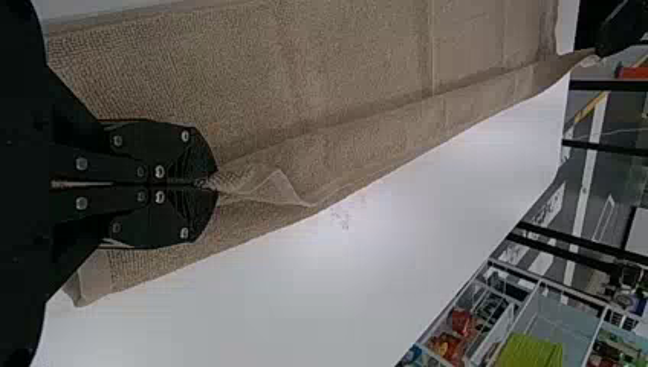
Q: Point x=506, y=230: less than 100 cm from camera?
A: Yep
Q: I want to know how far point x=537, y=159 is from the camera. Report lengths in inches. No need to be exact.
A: 28 in
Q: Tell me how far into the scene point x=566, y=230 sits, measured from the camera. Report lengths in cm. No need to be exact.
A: 472 cm
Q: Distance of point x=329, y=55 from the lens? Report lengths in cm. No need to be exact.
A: 29 cm
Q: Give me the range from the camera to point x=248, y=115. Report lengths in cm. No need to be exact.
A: 25 cm
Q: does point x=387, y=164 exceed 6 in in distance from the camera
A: Yep
